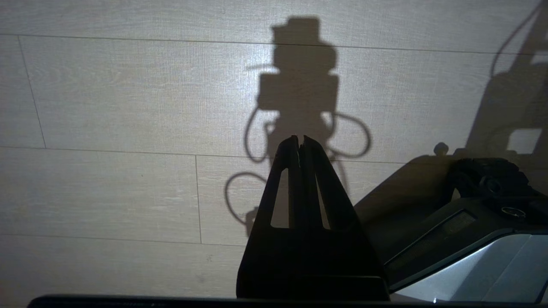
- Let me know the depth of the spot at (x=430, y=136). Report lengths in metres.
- 0.498 m
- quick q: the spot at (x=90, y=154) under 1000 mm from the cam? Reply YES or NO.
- YES
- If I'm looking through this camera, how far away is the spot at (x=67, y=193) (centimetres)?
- 55.3 cm
